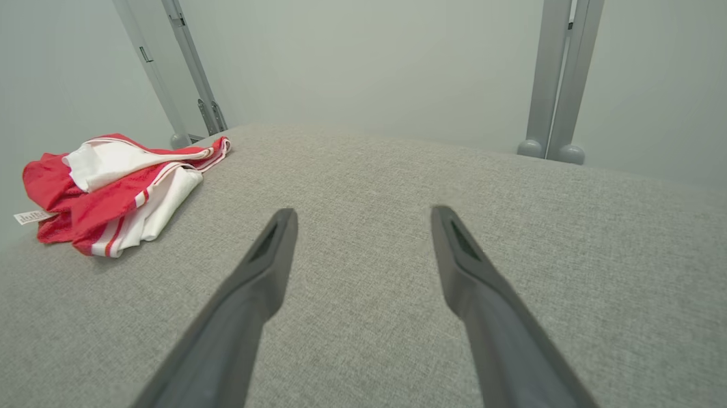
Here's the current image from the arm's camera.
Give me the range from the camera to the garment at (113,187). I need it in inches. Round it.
12 inches.

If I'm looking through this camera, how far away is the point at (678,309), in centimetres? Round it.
17 centimetres.

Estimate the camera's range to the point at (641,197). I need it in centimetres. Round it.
25 centimetres.

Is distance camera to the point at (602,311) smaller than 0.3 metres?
Yes.

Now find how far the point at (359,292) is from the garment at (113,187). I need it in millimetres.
254 millimetres.

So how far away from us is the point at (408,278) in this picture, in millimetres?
209 millimetres.

